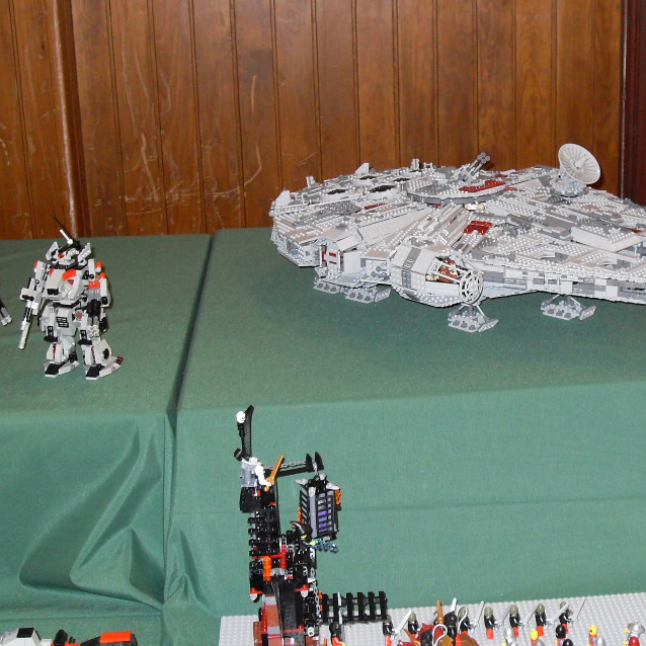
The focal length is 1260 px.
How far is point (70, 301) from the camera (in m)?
1.626
